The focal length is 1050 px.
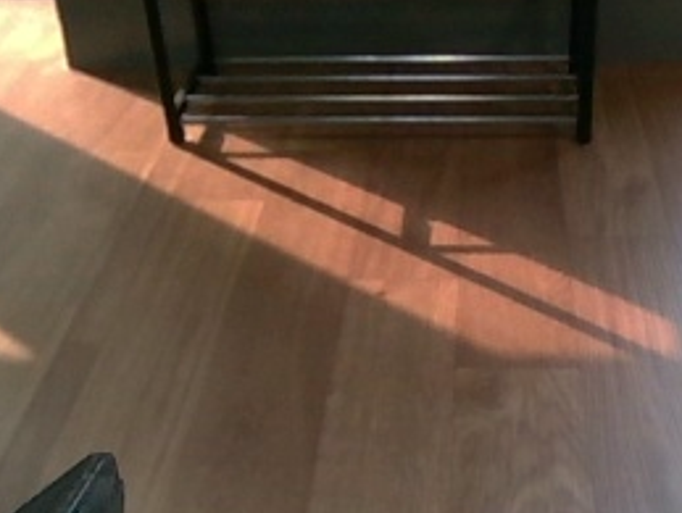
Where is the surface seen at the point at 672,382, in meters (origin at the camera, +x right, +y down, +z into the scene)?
(0.278, 0.106, 0.854)

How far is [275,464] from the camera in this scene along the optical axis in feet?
2.693

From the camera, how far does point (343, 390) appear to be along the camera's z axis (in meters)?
0.882

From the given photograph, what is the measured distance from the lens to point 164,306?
3.271ft

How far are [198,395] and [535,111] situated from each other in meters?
0.603

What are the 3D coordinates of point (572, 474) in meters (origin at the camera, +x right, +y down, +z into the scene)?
(0.176, 0.166, 0.782)

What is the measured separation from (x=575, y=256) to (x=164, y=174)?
1.543ft

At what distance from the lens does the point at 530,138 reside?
4.008 ft

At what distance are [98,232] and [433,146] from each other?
385mm

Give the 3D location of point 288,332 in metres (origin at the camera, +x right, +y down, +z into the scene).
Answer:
(-0.045, 0.068, 0.950)

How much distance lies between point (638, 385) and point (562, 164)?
0.380 m

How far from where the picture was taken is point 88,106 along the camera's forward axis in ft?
4.449

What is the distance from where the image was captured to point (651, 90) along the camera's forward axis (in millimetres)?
1309

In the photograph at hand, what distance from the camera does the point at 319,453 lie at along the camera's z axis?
2.712 feet

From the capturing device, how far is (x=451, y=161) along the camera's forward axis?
1.190m

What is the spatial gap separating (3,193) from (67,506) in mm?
1148

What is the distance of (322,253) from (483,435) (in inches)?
11.65

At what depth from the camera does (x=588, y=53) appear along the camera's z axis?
4.185ft
